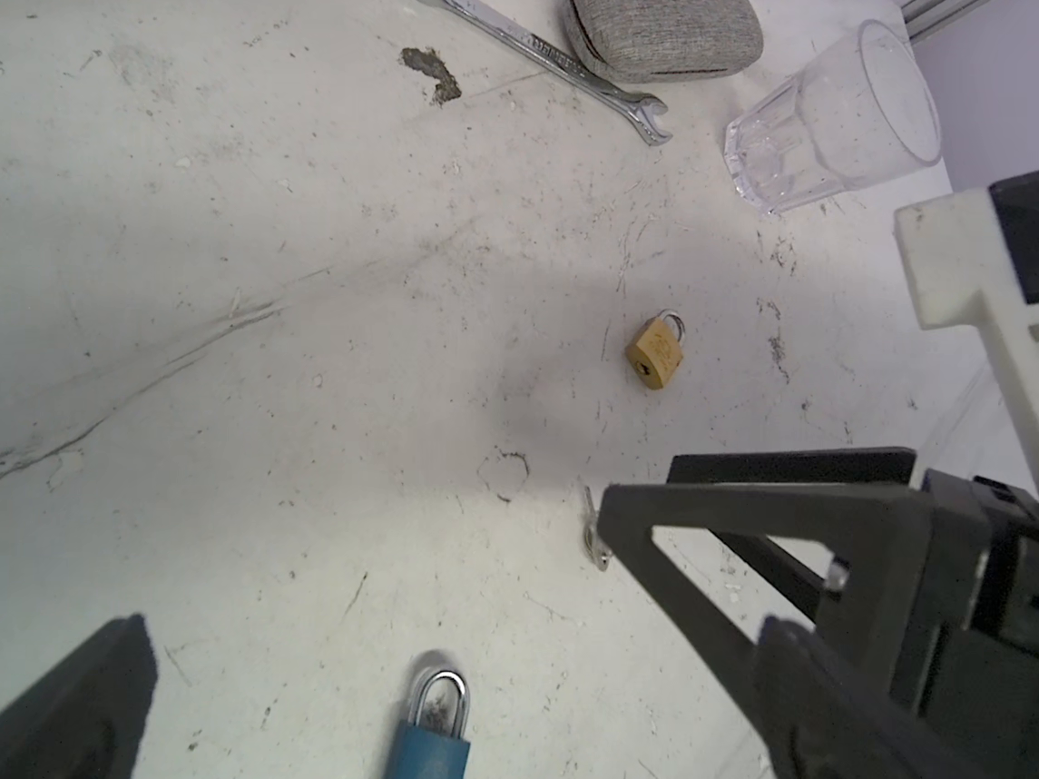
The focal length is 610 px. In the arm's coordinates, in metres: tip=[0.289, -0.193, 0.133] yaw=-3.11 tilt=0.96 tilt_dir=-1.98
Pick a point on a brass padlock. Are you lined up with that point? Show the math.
Brass padlock: pixel (653, 353)
Going straight down, the gripper lands at: (256, 619)
Gap right in the picture ~ 0.172 m
Gap up in the picture ~ 0.102 m
Picture right, in the arm's axes = (cos(yaw), sin(yaw)) = (cos(-3.11), sin(-3.11)) = (-1.000, -0.032)
Picture up, in the arm's axes = (-sin(yaw), cos(yaw)) = (0.032, -1.000)
Move = gap right * picture right + gap up * picture up = 0.172 * (-1.000, -0.032) + 0.102 * (0.032, -1.000) = (-0.169, -0.108) m
Goal = tip + move = (0.289, -0.193) + (-0.169, -0.108) = (0.120, -0.301) m
Length of the move = sqrt((-0.169)**2 + (-0.108)**2) = 0.201 m
Lined up (within 0.02 m)? 0.201 >= 0.02, so no
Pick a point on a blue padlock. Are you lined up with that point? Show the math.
Blue padlock: pixel (424, 774)
Going straight down, the gripper lands at: (256, 619)
Gap right in the picture ~ 0.054 m
Gap up in the picture ~ -0.043 m
Picture right, in the arm's axes = (cos(yaw), sin(yaw)) = (cos(-3.11), sin(-3.11)) = (-1.000, -0.032)
Picture up, in the arm's axes = (-sin(yaw), cos(yaw)) = (0.032, -1.000)
Move = gap right * picture right + gap up * picture up = 0.054 * (-1.000, -0.032) + (-0.043) * (0.032, -1.000) = (-0.055, 0.041) m
Goal = tip + move = (0.289, -0.193) + (-0.055, 0.041) = (0.234, -0.152) m
Length of the move = sqrt((-0.055)**2 + 0.041**2) = 0.069 m
Lined up (within 0.02 m)? 0.069 >= 0.02, so no
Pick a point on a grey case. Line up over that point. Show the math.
Grey case: pixel (660, 24)
Going straight down, the gripper lands at: (256, 619)
Gap right in the picture ~ 0.170 m
Gap up in the picture ~ 0.263 m
Picture right, in the arm's axes = (cos(yaw), sin(yaw)) = (cos(-3.11), sin(-3.11)) = (-1.000, -0.032)
Picture up, in the arm's axes = (-sin(yaw), cos(yaw)) = (0.032, -1.000)
Move = gap right * picture right + gap up * picture up = 0.170 * (-1.000, -0.032) + 0.263 * (0.032, -1.000) = (-0.162, -0.268) m
Goal = tip + move = (0.289, -0.193) + (-0.162, -0.268) = (0.127, -0.461) m
Length of the move = sqrt((-0.162)**2 + (-0.268)**2) = 0.313 m
Already lined up (within 0.02 m)? 0.313 >= 0.02, so no
